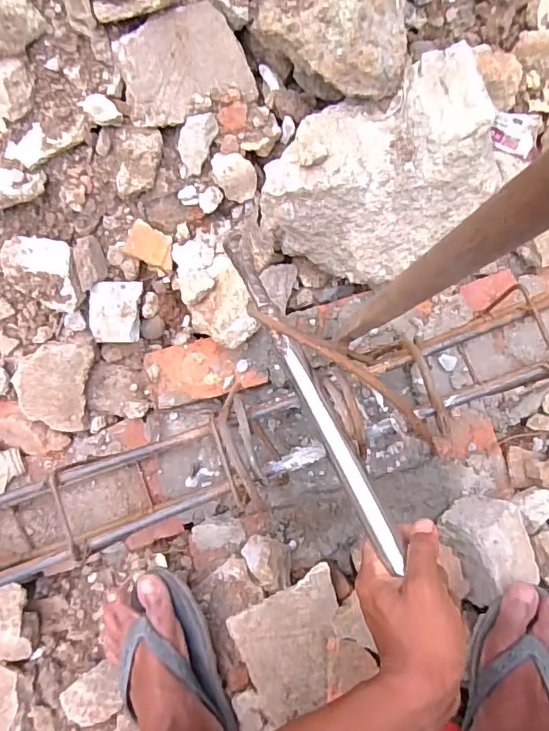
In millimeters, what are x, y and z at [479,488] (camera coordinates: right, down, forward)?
(252, 152, 630)

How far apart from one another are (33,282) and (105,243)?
99 millimetres

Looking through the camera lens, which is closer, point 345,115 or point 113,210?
point 345,115

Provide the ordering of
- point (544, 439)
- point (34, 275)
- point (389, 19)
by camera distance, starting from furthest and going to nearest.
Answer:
point (544, 439) → point (34, 275) → point (389, 19)

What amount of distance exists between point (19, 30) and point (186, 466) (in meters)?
0.504

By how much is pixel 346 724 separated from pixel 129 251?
0.515 m

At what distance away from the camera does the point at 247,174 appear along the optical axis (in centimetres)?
57.5

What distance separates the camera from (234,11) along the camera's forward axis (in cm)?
52.6

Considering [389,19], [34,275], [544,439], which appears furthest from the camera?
[544,439]

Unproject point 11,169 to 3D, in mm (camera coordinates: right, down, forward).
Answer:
(-285, -214, 559)

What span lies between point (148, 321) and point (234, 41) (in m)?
0.335

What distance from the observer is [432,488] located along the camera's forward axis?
0.625 m

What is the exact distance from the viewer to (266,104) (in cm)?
57.9

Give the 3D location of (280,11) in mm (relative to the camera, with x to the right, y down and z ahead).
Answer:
(6, -356, 502)

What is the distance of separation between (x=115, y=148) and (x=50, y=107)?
0.249ft

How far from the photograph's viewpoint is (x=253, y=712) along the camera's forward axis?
1.870 ft

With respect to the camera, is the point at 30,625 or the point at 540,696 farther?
the point at 30,625

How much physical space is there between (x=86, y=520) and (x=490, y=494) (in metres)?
0.509

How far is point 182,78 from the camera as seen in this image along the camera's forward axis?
549 millimetres

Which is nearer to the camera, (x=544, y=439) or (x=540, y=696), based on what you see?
(x=540, y=696)

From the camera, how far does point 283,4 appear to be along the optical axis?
19.78 inches

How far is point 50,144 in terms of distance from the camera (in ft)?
1.830

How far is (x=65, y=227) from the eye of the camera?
61.3 cm
